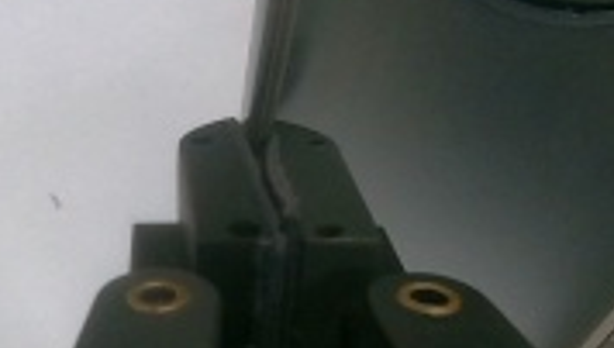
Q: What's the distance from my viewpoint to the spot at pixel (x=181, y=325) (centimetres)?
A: 7.4
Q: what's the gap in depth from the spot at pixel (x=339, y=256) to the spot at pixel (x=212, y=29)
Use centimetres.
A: 23.8
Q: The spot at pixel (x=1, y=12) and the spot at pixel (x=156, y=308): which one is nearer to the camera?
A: spot at pixel (x=156, y=308)
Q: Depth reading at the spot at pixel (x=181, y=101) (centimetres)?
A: 30.2
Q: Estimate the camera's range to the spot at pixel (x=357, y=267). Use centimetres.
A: 8.9
